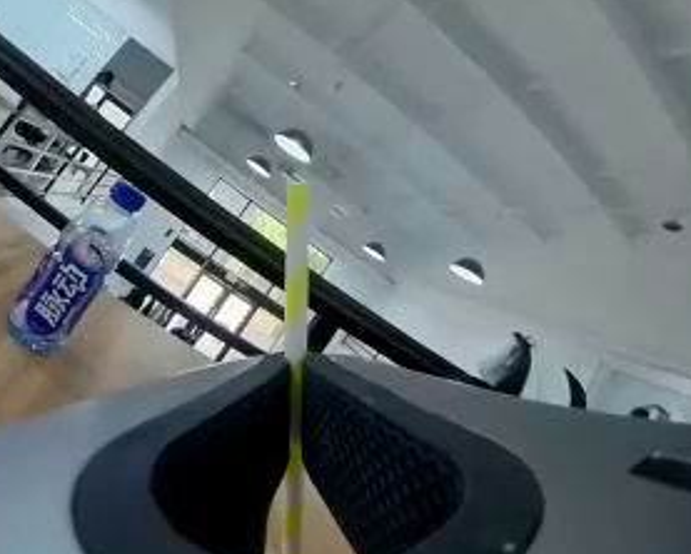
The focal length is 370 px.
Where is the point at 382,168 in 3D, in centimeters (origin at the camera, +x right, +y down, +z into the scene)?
(57.6, -157.0, 539.4)

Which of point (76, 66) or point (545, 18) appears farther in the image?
point (76, 66)

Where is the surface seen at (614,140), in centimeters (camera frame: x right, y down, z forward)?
(268.6, -117.1, 320.7)

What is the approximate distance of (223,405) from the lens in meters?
0.09

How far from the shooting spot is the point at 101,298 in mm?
581

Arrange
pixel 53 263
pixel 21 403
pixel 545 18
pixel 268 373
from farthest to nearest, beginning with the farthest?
pixel 545 18, pixel 53 263, pixel 21 403, pixel 268 373

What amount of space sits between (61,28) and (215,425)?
18.477 feet

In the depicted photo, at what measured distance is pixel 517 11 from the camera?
2436 millimetres

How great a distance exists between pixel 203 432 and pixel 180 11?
10.920 feet

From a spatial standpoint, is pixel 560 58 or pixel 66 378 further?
pixel 560 58

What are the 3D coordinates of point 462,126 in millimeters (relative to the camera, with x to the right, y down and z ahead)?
(1394, -1675, 4060)

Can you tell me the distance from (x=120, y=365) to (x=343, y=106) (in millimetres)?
4808

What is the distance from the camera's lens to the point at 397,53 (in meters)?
3.48

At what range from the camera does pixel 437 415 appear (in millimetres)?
86

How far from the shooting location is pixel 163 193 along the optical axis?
70.7 cm

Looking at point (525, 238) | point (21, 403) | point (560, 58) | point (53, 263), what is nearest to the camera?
point (21, 403)

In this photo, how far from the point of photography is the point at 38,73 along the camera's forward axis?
54.3 cm

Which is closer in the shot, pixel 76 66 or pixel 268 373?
pixel 268 373

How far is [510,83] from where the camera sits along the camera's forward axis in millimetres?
3257

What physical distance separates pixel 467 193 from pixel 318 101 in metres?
2.46

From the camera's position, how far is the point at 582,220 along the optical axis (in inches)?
179.05

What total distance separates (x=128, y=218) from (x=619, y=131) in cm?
411.1

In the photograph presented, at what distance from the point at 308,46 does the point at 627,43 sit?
3258 mm
